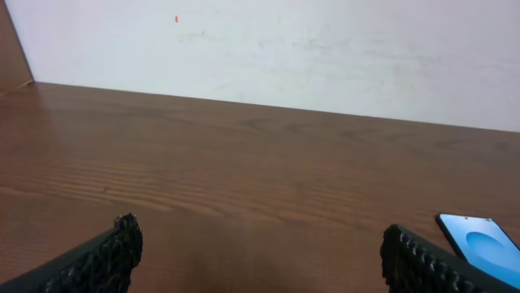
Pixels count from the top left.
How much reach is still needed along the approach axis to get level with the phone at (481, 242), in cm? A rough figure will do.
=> Roughly 16 cm ahead of the tips.
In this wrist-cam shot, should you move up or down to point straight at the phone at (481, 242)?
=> Down from the camera's view.
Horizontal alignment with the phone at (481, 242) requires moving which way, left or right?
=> Easy: right.
